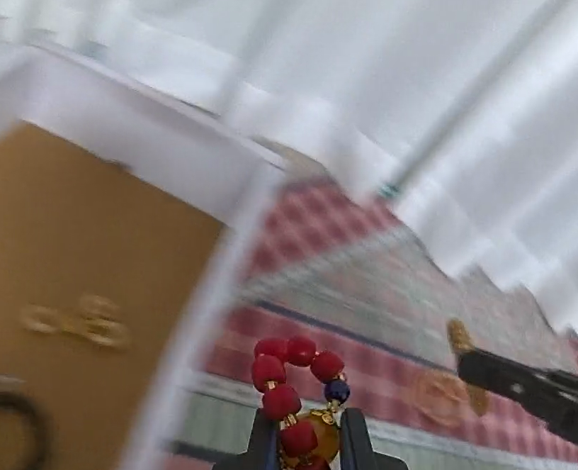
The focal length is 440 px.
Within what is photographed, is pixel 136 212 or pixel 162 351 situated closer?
pixel 162 351

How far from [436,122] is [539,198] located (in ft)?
0.57

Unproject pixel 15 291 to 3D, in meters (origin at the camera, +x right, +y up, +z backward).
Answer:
(-0.233, -0.038, -0.317)

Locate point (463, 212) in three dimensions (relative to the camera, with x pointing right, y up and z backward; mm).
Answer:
(253, 39, -606)

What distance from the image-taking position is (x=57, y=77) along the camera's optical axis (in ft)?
1.33

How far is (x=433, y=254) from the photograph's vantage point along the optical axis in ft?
2.11

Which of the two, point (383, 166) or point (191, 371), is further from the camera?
point (383, 166)

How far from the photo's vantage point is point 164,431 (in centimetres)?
22.0

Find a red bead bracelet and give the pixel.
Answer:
(296,401)

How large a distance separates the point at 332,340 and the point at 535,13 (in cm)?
48.2

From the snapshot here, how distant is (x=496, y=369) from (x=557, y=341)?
2.167ft

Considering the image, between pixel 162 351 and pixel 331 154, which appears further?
pixel 331 154

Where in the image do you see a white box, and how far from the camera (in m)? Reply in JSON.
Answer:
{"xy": [197, 337], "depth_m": 0.268}

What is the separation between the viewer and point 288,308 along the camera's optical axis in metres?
0.45

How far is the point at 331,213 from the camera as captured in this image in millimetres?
598

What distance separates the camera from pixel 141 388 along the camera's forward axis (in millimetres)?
321

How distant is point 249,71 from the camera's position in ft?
1.75

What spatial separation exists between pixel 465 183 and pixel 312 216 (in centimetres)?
23.4

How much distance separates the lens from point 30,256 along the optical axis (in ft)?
1.13
